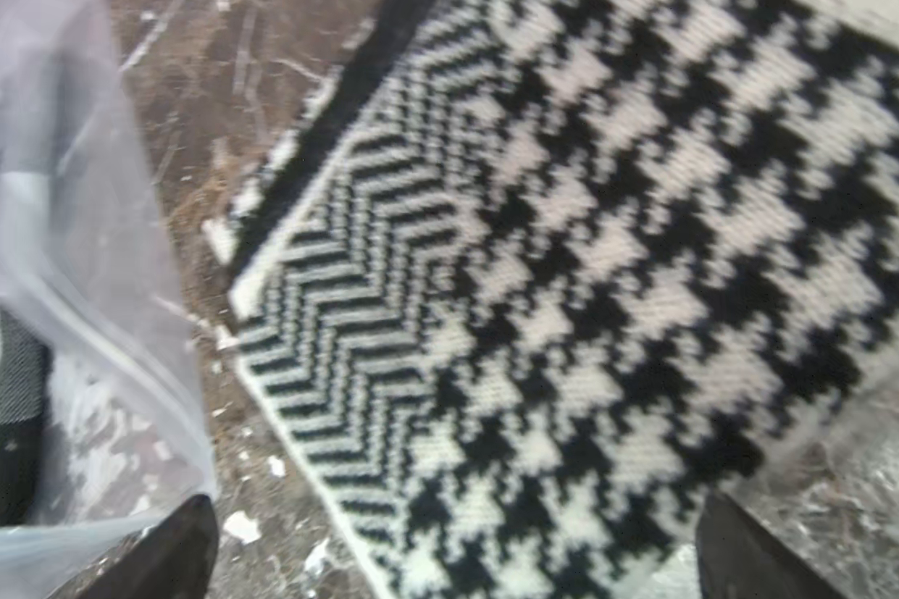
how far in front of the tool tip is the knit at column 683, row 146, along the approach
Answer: 0.063 m
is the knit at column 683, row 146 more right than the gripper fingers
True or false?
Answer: True
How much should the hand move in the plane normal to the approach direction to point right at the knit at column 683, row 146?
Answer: 0.059 m right, 0.053 m up
